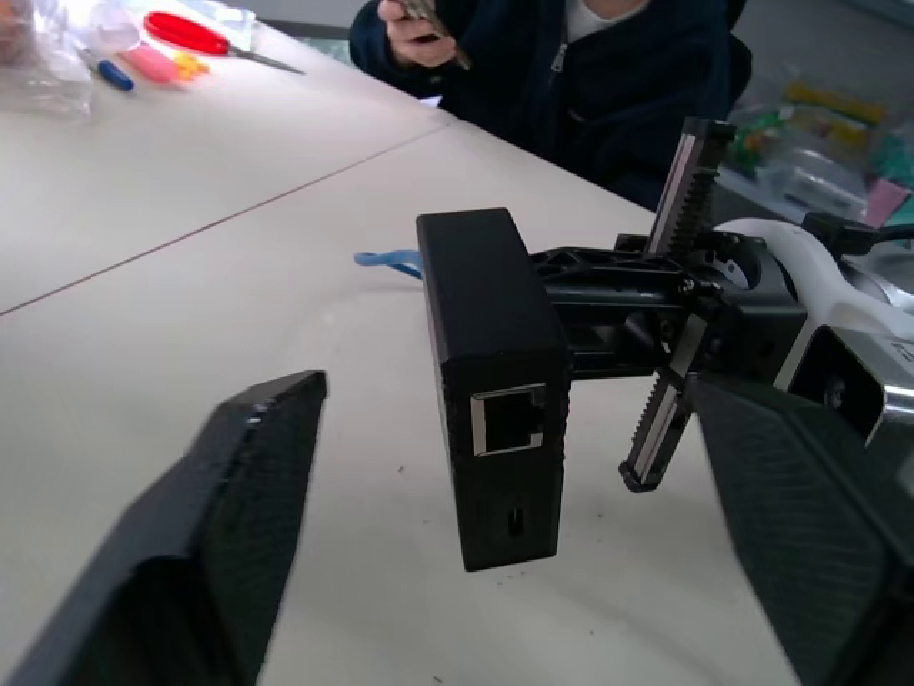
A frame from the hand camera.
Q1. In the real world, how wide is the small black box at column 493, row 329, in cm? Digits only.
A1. 2.4

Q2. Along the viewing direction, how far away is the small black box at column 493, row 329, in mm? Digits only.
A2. 103

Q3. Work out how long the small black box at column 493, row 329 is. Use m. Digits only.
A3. 0.083

